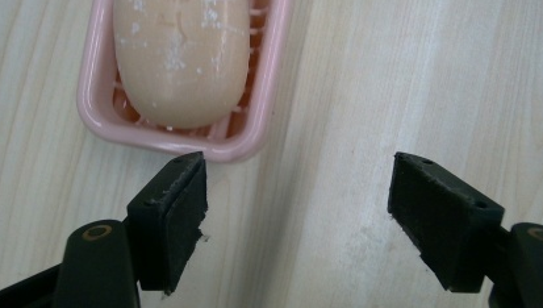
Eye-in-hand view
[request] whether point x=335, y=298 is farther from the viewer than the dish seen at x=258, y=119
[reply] yes
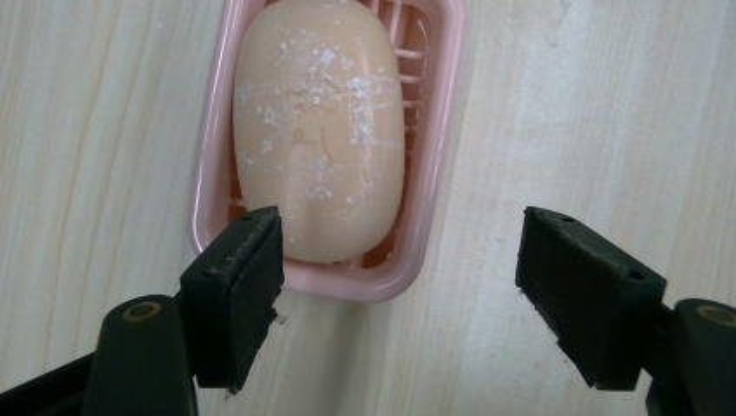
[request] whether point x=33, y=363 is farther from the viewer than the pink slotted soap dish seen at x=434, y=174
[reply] yes
